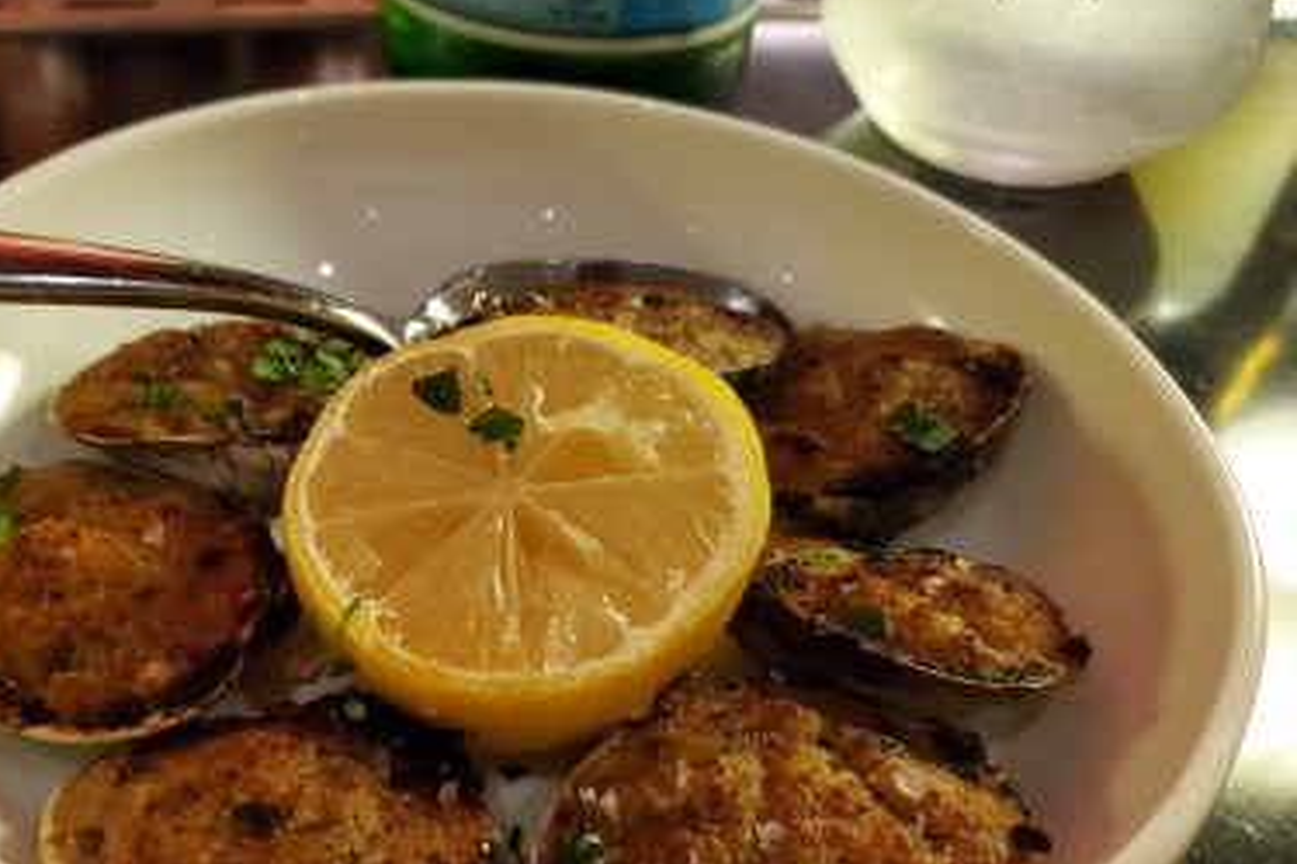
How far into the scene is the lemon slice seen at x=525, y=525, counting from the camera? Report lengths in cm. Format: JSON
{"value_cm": 29.4}
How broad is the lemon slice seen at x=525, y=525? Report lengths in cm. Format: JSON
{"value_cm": 6.1}
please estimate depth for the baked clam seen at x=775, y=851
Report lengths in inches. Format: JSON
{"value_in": 10.5}
